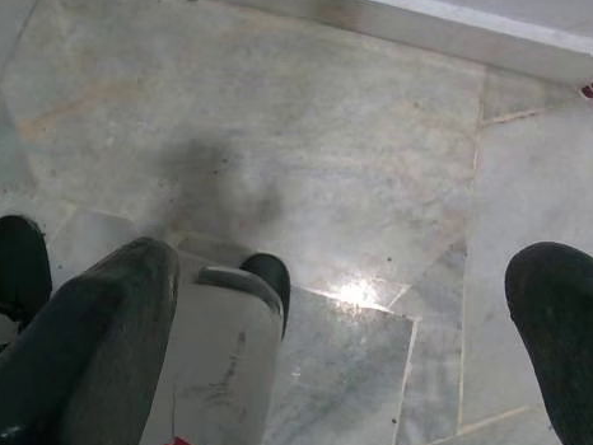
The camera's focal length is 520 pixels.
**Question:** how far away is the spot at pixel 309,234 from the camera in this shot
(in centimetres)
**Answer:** 63.9 centimetres.

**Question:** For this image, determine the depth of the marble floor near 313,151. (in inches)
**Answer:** 25.4 inches.

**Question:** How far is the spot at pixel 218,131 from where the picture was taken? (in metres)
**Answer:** 0.647 metres.

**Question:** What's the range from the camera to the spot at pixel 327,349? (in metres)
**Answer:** 0.629 metres.

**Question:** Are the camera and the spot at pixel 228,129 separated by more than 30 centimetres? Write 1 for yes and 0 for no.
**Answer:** 1

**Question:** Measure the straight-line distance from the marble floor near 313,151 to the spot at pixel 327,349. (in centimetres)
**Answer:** 24.4 centimetres.

